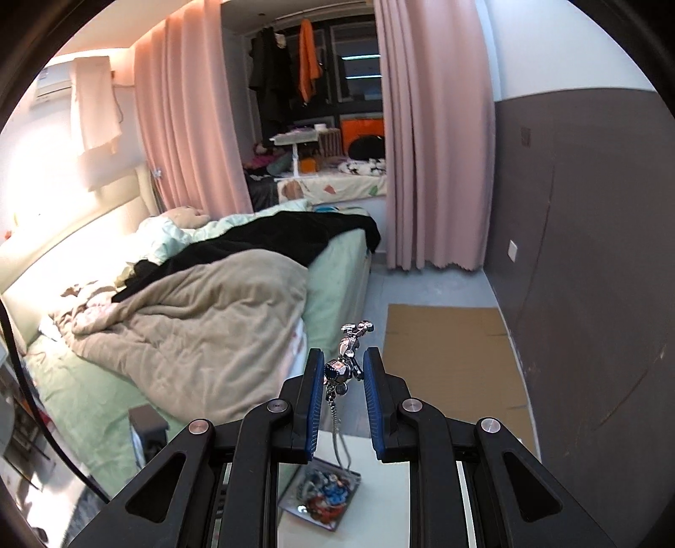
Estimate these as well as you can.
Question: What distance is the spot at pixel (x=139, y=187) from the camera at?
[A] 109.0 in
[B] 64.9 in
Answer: B

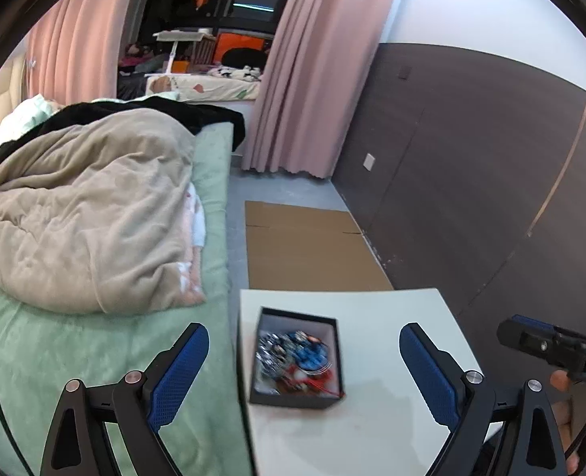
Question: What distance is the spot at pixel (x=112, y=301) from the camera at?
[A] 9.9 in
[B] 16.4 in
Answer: A

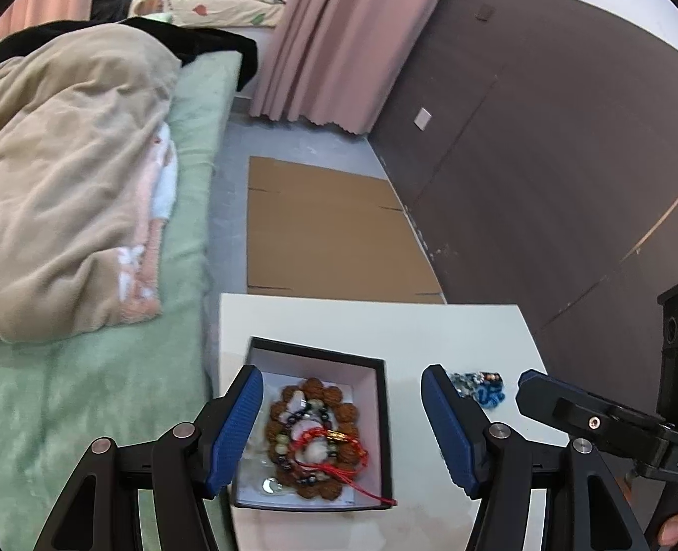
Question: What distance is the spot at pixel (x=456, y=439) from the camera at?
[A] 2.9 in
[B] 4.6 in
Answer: A

